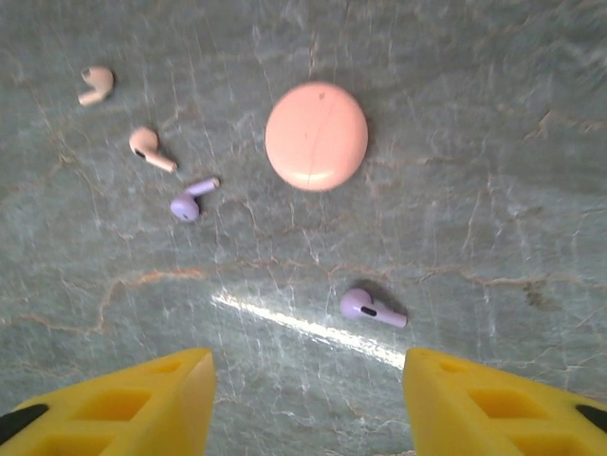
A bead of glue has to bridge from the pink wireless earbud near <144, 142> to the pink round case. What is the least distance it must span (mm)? 68
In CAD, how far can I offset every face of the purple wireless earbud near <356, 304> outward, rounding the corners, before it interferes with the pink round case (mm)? 50
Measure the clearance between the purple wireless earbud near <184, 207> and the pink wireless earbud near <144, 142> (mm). 14
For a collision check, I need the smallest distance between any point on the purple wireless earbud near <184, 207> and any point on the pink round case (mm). 44
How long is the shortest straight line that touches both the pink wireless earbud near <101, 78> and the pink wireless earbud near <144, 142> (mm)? 35
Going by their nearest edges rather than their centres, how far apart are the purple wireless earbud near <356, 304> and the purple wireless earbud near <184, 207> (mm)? 92
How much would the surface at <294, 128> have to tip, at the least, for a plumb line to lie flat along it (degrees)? 84
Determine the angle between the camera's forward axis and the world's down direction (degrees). 23
